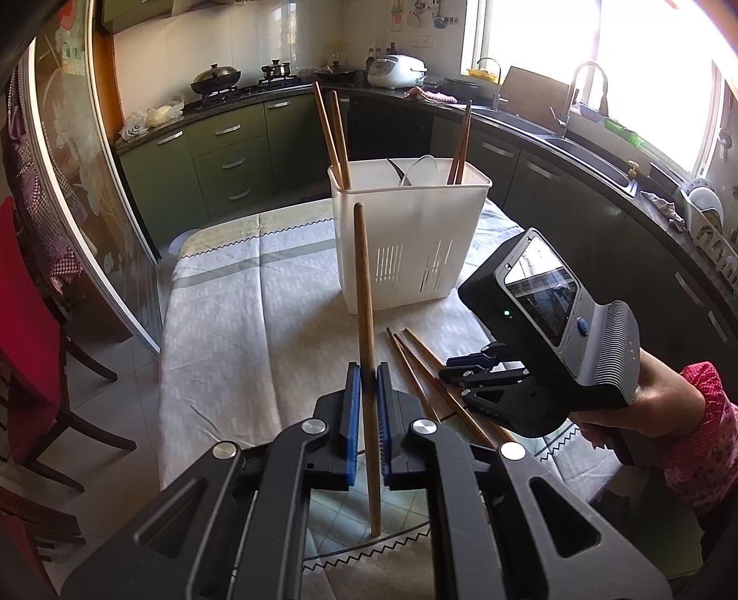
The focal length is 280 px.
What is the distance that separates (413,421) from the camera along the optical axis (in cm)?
8.2

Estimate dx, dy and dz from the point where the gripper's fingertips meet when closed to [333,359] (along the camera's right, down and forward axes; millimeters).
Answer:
(-33, 24, 156)

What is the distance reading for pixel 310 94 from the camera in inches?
53.35

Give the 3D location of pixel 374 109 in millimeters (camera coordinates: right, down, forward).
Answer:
(40, -950, 1165)

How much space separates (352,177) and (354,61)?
2.078 metres

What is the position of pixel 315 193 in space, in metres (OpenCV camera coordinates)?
(-0.354, -0.759, 1.861)

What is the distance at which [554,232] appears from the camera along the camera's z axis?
77.6 centimetres

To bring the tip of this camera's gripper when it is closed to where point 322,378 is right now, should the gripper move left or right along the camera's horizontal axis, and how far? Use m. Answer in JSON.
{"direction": "left", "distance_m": 0.044}

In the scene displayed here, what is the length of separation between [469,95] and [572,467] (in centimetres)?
160.6

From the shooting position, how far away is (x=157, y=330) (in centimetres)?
97.1

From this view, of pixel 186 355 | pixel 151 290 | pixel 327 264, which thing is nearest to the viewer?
pixel 186 355

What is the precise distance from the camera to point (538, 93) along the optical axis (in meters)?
0.884

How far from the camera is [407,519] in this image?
185mm

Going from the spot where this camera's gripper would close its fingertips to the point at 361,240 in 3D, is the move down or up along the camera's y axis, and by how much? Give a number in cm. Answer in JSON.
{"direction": "up", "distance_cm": 6.7}

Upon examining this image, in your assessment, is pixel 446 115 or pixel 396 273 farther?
pixel 446 115

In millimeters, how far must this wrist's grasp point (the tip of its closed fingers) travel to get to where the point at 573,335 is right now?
121

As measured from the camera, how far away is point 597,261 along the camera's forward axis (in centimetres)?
67.4

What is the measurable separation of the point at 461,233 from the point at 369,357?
19.0 centimetres

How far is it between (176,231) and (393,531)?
1.844 meters

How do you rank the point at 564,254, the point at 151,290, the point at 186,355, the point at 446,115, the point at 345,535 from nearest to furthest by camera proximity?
the point at 345,535 → the point at 186,355 → the point at 564,254 → the point at 446,115 → the point at 151,290

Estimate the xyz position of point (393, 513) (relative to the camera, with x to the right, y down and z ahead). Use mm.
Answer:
(23, 175, 188)

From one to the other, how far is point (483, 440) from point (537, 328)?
0.156 metres

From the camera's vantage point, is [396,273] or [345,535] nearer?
[345,535]

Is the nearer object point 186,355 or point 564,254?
point 186,355

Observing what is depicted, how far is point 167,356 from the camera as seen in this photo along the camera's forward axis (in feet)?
0.905

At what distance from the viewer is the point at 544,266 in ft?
0.500

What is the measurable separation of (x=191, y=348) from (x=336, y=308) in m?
0.184
